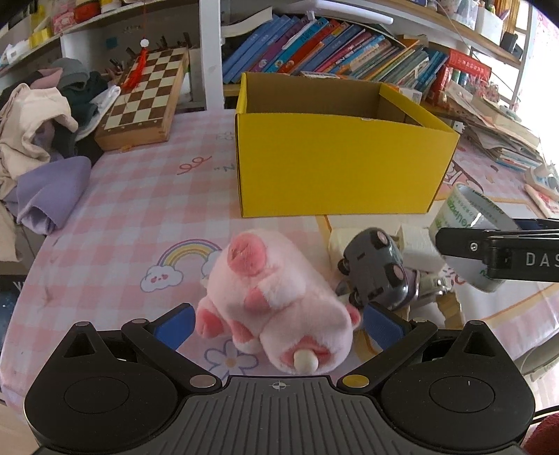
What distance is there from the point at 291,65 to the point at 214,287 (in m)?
0.604

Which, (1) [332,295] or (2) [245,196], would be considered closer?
(1) [332,295]

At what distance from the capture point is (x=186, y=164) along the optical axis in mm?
358

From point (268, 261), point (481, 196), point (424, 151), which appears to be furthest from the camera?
point (424, 151)

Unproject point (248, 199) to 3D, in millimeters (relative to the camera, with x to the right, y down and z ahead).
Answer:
(-33, -43, 264)

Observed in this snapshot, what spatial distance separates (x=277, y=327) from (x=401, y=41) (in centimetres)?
79.6

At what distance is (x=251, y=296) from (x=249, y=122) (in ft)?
0.470

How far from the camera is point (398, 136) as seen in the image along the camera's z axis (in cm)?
21.9

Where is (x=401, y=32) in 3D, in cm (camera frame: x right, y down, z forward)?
(36.8, -63.3, 53.6)

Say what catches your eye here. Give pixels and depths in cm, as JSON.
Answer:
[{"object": "pink checked tablecloth", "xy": [133, 210], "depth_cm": 28.6}, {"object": "grey toy car", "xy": [376, 270], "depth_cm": 15.7}, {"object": "pink plush pig", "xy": [276, 301], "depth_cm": 14.1}]

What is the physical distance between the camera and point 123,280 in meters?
0.218

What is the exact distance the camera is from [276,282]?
5.57 inches

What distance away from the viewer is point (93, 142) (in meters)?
0.369

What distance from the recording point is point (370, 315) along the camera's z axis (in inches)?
4.89

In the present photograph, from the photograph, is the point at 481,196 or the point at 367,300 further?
the point at 481,196

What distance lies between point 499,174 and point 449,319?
1.677ft

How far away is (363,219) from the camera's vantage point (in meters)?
0.290

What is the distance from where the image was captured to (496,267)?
9.2 cm
